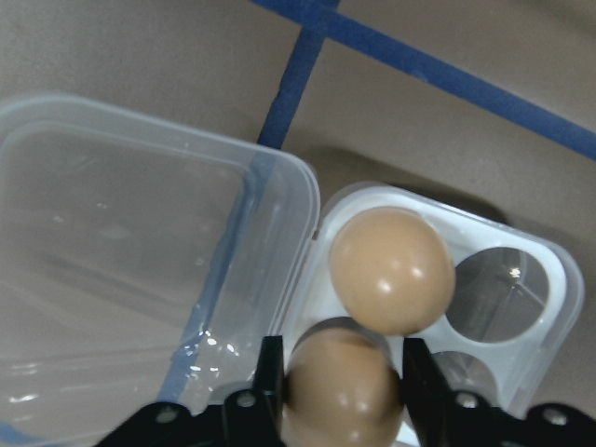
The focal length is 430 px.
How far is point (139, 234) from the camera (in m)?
0.18
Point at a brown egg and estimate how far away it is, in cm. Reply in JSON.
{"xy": [345, 402], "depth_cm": 12.8}
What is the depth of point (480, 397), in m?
0.11
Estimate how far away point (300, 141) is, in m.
0.18
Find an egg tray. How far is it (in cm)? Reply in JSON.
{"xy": [504, 370], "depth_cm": 18.3}
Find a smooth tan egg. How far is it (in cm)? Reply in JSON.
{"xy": [392, 269], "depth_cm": 12.9}
